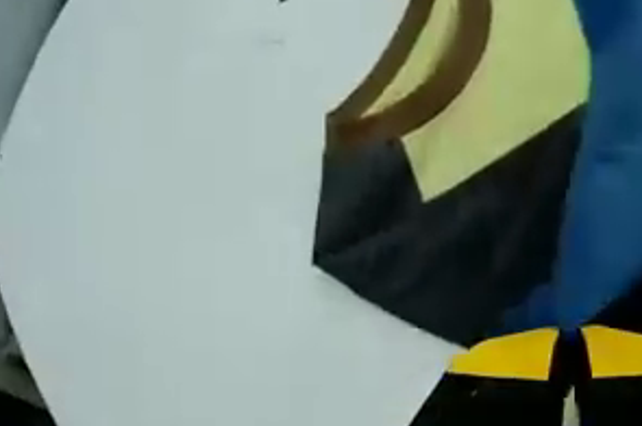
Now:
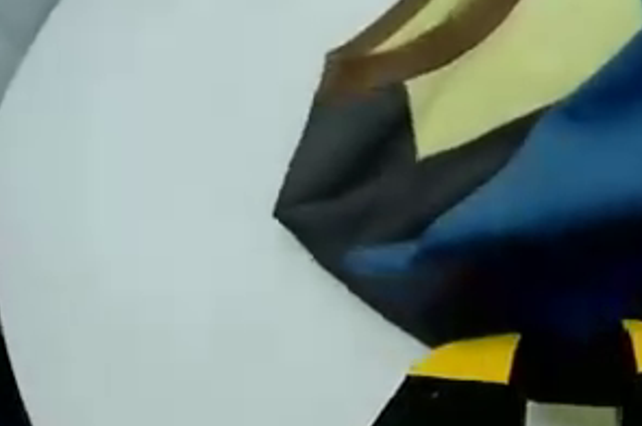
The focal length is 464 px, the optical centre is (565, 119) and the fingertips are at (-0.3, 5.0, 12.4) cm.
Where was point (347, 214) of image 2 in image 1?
[377, 255]
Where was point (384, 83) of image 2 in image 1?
[382, 140]
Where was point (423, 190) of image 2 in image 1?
[433, 228]
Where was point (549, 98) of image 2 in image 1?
[522, 138]
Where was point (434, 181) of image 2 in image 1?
[441, 220]
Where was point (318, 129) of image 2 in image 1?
[334, 185]
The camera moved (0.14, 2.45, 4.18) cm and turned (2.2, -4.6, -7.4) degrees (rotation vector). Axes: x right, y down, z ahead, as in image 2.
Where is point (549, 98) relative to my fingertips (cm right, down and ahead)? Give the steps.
Same point in image 1: (522, 138)
Lens distortion: small
Without the rotation = (522, 138) rotated by (-2.2, 4.6, 7.4) degrees = (556, 152)
Shift in y = 152 − 98 = 54 px
Pixels from centre = 152 − 119 = 33 px
Depth = (focal length × move down − pixels from centre × move ahead) / shift = (464 × 2.45 − 33 × 4.18) / 54 = (1136.8 − 137.94) / 54 = 998.86 / 54 = 18.5 cm
Right of the camera = (x − centre x) × depth / focal length = (549 − 565) × 18.5 / 464 = -0.6 cm
Down from the camera = (y − centre y) × depth / focal length = (98 − 119) × 18.5 / 464 = -0.8 cm
Offset = (right, down, depth) − fingertips = (-0.6, -0.8, 18.5) − (-0.3, 5.0, 12.4) = (-0.3, -5.8, 6.1) cm
Between the fingers? no
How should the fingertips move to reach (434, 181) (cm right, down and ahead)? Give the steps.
Same point in image 1: (441, 220)
Lens distortion: too large to triangulate
Depth by eye ≈ 16.5 cm
Right of the camera ≈ -4.8 cm
Down from the camera ≈ 2.3 cm
Offset = (right, down, depth) − fingertips = (-4.8, 2.3, 16.5) − (-0.3, 5.0, 12.4) = (-4.5, -2.7, 4.1) cm
Between the fingers? no
